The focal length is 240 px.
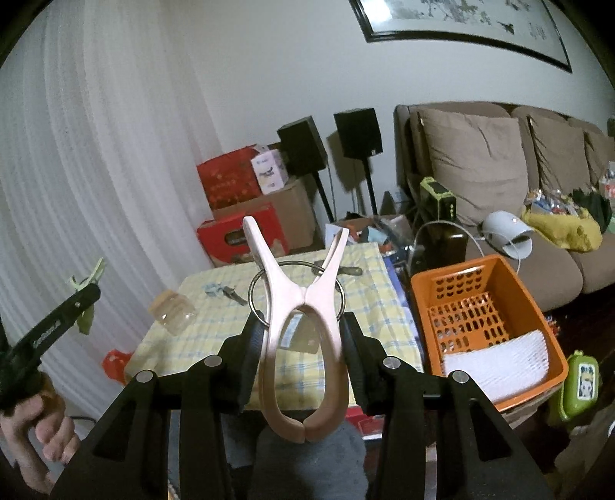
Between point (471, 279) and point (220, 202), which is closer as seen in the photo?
point (471, 279)

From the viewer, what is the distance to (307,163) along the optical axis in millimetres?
901

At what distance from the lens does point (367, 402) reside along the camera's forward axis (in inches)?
2.55

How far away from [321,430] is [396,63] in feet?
4.324

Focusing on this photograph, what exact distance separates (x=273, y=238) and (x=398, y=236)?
0.460 meters

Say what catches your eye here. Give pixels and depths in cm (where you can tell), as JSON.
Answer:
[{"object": "pink clothes peg", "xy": [304, 339], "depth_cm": 36.8}, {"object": "sofa", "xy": [477, 162], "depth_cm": 70.4}, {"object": "orange basket", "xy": [515, 292]}, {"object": "white folded net", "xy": [500, 362]}]

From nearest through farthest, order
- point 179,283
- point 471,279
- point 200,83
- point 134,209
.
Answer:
point 471,279, point 134,209, point 179,283, point 200,83

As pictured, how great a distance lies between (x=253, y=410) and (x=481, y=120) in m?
1.247

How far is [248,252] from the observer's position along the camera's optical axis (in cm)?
91.4

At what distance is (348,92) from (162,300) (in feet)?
3.777

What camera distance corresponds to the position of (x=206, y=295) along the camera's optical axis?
563mm

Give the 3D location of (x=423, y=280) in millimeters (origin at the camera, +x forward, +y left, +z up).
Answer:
(458, -260, -54)

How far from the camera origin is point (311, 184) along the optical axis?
1.217 metres

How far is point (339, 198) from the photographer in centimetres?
126.0

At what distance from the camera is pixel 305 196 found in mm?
1023

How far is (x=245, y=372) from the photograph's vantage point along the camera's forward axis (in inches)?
2.98

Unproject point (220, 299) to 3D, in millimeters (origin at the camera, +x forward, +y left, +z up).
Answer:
(533, 195, -104)

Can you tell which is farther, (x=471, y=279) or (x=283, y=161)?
(x=283, y=161)
